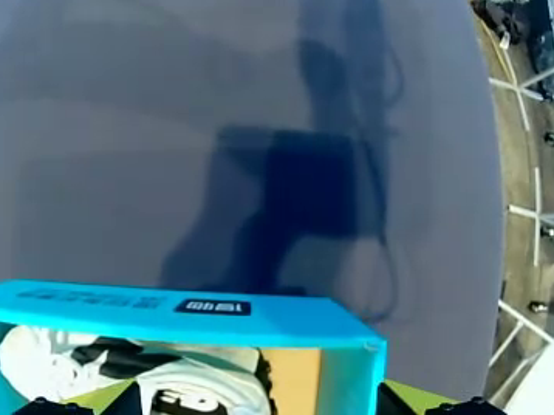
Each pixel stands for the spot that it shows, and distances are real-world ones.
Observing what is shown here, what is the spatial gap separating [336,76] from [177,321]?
0.300m

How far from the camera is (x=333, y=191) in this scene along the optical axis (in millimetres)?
331

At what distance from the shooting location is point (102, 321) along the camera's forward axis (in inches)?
6.77

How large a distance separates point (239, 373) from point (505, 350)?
1.507m

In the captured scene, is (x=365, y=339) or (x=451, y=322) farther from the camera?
(x=451, y=322)

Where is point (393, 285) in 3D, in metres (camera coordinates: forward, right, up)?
(0.327, 0.125, -0.080)

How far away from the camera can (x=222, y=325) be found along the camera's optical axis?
0.188 m

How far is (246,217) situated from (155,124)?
0.458 ft

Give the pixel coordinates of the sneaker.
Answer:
(203, 401)

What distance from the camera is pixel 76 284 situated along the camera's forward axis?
0.969 ft

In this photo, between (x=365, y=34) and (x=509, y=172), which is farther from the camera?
(x=509, y=172)

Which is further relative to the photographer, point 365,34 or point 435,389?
point 365,34

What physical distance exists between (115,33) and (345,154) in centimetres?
31.6

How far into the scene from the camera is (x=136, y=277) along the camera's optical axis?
0.304 metres

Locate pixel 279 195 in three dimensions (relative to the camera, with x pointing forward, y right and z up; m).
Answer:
(0.326, 0.002, 0.012)

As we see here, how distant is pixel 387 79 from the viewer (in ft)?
1.158

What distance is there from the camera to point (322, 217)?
0.327 m

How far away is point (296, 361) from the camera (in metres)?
0.304
